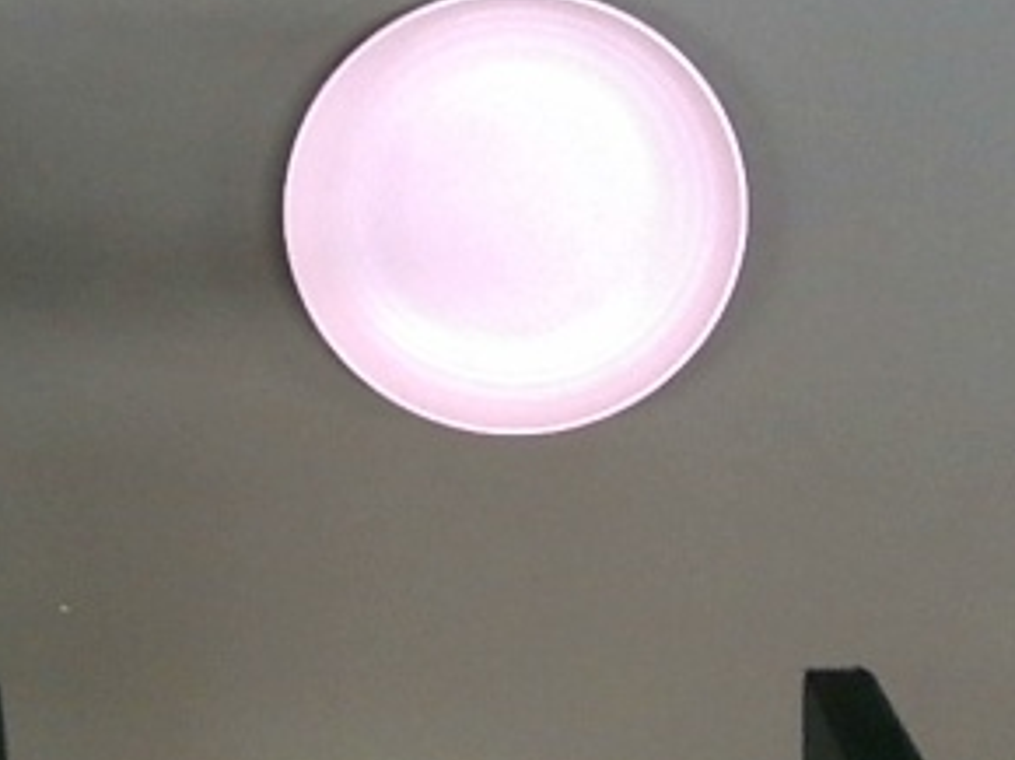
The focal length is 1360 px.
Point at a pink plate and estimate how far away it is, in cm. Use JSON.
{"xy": [512, 180], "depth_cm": 58.0}
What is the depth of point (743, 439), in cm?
61.8
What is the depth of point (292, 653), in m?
0.647
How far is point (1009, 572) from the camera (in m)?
0.633
